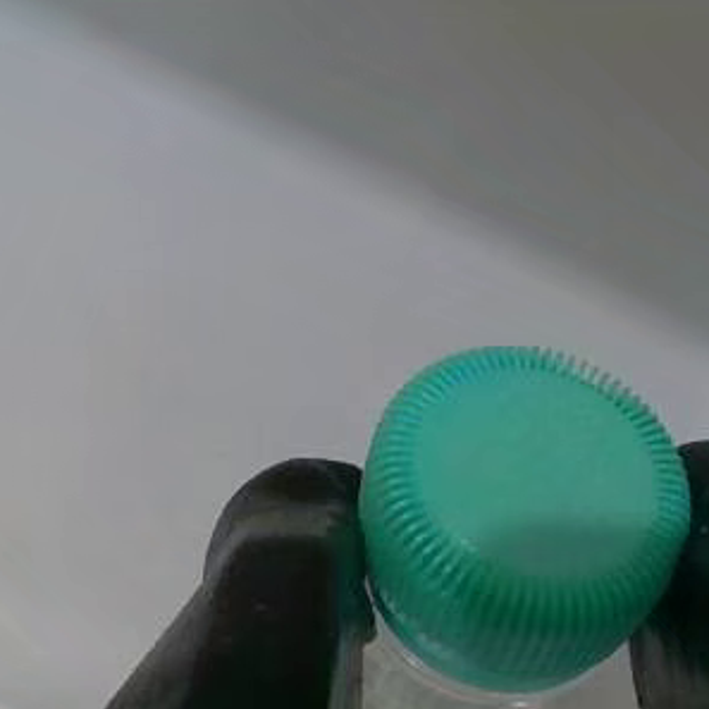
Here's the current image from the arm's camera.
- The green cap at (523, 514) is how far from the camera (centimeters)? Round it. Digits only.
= 8
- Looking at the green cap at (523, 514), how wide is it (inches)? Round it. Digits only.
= 1
